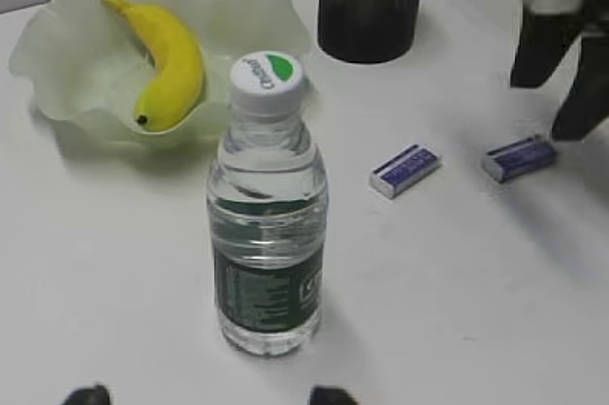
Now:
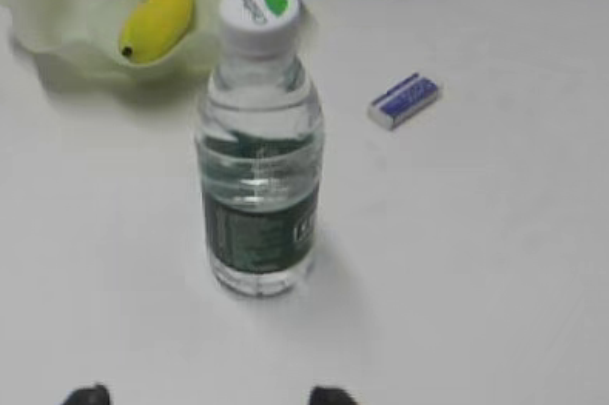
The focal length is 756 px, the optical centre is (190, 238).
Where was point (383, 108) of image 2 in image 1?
[384, 177]
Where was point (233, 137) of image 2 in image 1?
[242, 197]
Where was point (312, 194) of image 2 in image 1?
[317, 253]
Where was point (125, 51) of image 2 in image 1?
[140, 120]
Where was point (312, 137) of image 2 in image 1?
[317, 198]
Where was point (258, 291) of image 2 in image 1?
[265, 351]
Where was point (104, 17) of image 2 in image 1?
[118, 90]
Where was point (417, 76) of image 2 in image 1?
[416, 147]
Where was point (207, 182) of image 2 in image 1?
[217, 241]
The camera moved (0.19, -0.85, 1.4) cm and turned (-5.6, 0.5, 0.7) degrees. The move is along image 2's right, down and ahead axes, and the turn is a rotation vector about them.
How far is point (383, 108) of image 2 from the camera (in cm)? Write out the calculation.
In image 1: (384, 177)
Lens distortion: small
With the camera's turn undone = (384, 177) rotated by (5.6, -0.5, -0.7) degrees = (378, 100)
Shift in y = 100 - 108 = -8 px, too small to triangulate
Estimated depth ≈ 47.2 cm
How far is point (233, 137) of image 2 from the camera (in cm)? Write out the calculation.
In image 1: (242, 197)
Lens distortion: small
With the camera's turn undone = (242, 197) rotated by (5.6, -0.5, -0.7) degrees = (235, 122)
Shift in y = 122 - 137 = -15 px
Pixels from centre = 122 - 238 = -116 px
Depth = (focal length · move down - pixels from centre · move ahead) / shift = (756 · (-0.85) - (-116) · 1.4) / (-15) = (-642.6 - (-162.4)) / (-15) = -480.2 / (-15) = 32.0 cm
